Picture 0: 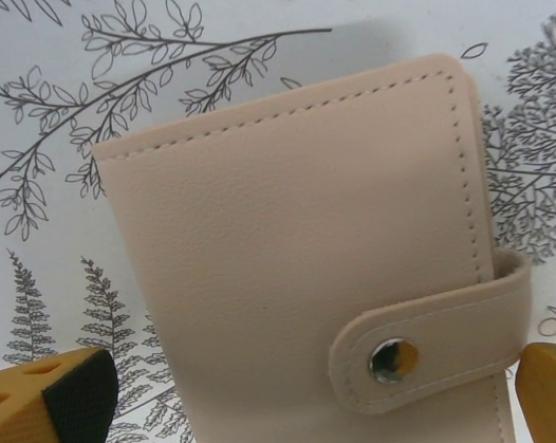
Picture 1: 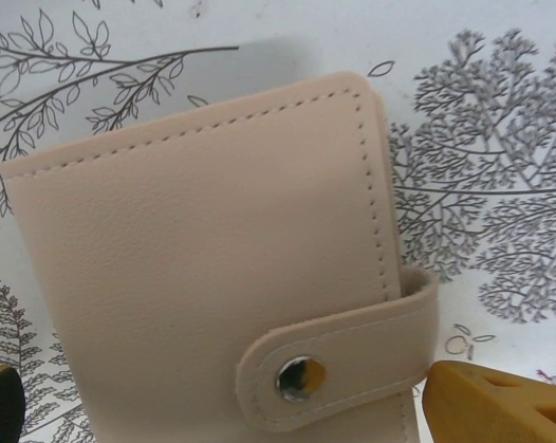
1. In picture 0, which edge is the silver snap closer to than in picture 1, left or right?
right
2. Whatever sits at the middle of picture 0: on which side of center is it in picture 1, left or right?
left
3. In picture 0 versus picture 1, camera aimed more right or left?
left
